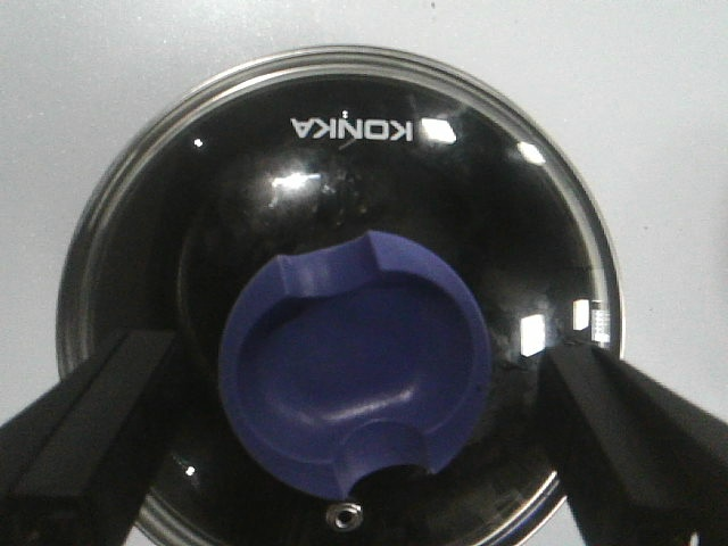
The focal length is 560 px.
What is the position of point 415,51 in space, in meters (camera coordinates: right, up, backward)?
(0.024, 0.092, -0.262)

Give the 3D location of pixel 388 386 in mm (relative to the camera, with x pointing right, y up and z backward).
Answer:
(6, -33, -132)

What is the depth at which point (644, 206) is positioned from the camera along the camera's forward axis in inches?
10.68

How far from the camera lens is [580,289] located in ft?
0.585

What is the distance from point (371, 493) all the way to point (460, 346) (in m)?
0.067

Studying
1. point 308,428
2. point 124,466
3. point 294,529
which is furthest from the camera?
point 294,529

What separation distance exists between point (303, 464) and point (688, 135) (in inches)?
9.70

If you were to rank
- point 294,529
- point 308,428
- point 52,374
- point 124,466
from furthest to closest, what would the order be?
1. point 52,374
2. point 294,529
3. point 308,428
4. point 124,466

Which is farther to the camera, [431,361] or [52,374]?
[52,374]

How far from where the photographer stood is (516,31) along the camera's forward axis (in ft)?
0.871

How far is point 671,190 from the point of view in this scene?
0.892ft

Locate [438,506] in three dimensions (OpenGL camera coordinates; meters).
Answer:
(0.023, -0.080, -0.175)

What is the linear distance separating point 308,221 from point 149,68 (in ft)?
0.467

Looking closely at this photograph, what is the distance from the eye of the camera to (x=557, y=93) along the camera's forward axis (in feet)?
0.876

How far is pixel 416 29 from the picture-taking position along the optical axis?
262 mm

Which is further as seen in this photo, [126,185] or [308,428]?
[126,185]

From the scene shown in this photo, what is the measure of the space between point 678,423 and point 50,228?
0.260m

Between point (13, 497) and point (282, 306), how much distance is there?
2.54 inches

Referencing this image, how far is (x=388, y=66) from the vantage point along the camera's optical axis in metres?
0.174

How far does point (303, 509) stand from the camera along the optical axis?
0.170 meters

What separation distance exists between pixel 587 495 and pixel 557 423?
0.014 meters

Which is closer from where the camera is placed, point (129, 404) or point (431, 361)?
point (129, 404)

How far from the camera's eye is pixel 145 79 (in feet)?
0.842
